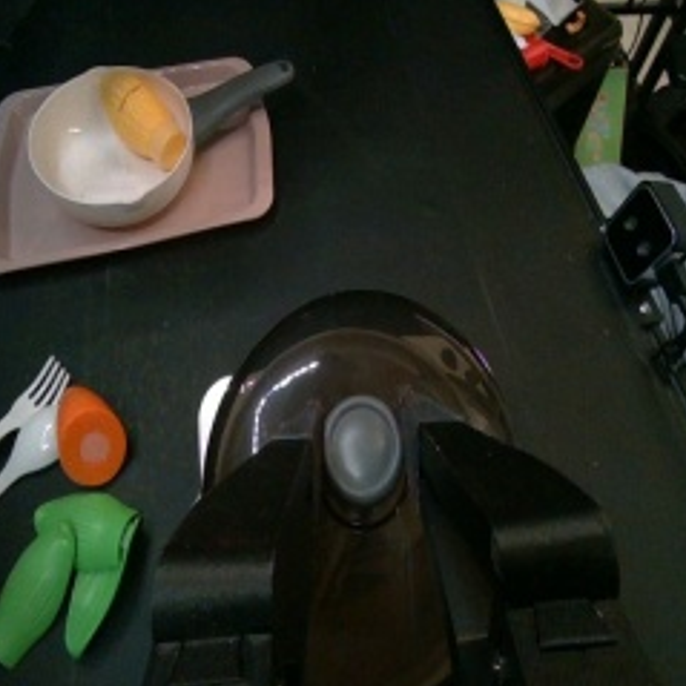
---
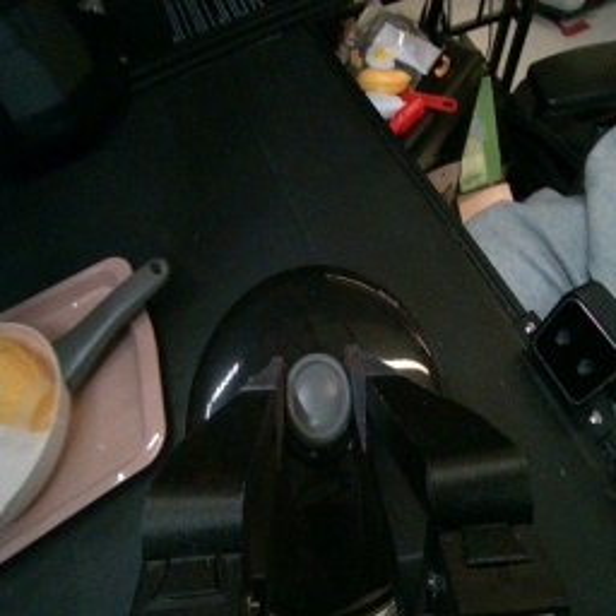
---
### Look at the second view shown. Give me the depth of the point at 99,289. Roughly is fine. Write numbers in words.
Three hundred thirty-seven millimetres.

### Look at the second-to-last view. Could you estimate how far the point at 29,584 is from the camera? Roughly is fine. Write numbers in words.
Two hundred forty-three millimetres.

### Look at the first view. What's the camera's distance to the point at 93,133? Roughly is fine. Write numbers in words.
Three hundred seventy-three millimetres.

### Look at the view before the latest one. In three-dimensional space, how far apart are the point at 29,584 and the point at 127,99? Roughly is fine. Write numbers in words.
Two hundred sixty-seven millimetres.

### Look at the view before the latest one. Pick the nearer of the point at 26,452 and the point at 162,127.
The point at 26,452.

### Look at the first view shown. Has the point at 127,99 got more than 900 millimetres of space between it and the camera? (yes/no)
No.

